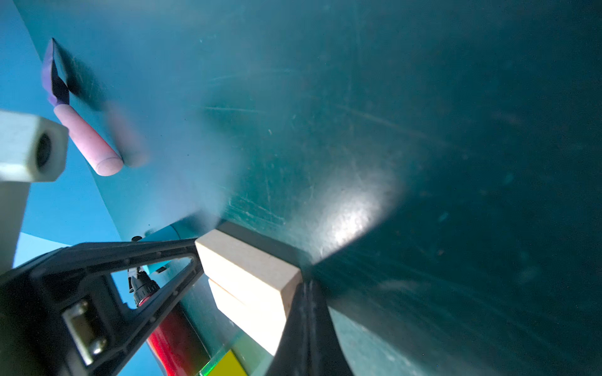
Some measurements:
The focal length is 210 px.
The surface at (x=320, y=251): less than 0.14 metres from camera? Yep.
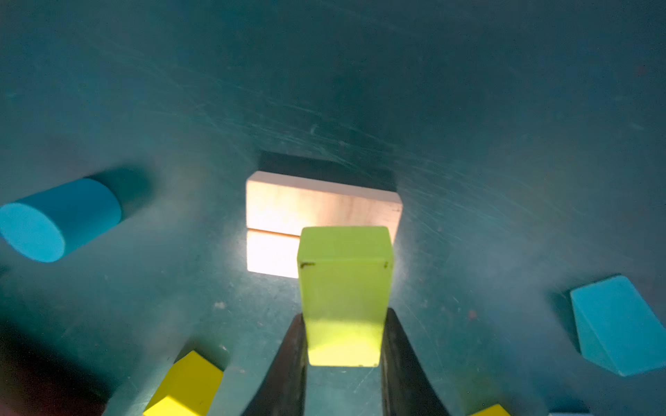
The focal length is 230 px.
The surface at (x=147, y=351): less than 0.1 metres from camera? Nope.
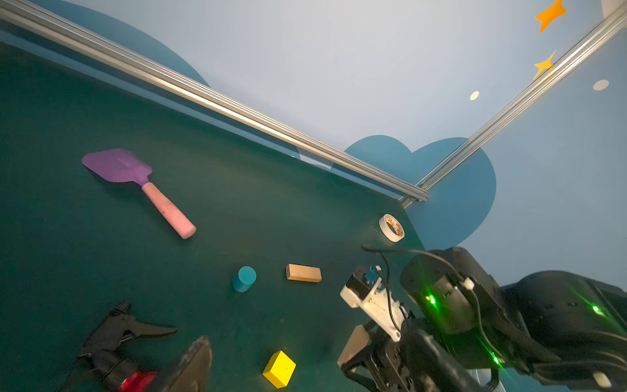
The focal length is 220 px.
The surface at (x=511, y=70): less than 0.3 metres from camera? Nope.
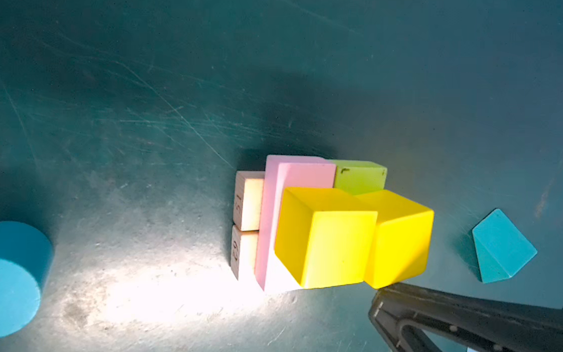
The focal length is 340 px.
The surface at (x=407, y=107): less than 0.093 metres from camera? Nope.
